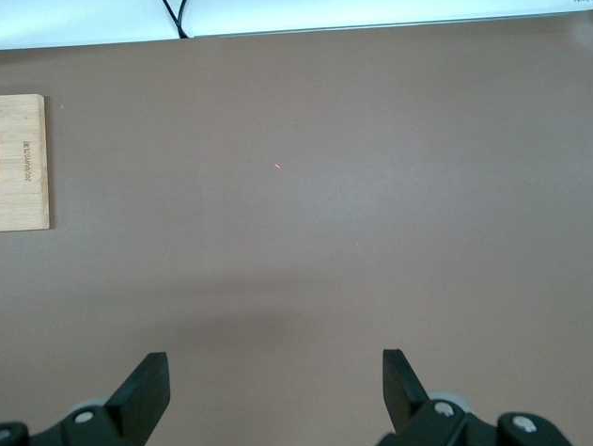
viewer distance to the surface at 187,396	637 mm
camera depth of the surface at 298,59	648 mm
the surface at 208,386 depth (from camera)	637 mm
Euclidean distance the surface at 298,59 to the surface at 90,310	580 mm
